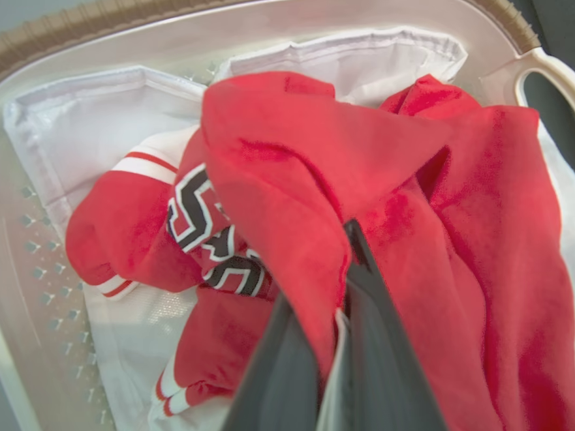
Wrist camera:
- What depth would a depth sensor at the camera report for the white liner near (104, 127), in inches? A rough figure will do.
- 6 in
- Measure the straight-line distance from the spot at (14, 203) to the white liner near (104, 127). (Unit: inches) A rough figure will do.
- 2 in
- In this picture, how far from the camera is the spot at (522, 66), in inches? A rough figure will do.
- 7 in
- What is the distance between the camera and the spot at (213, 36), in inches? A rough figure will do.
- 6 in
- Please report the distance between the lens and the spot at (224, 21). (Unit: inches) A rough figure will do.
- 6 in
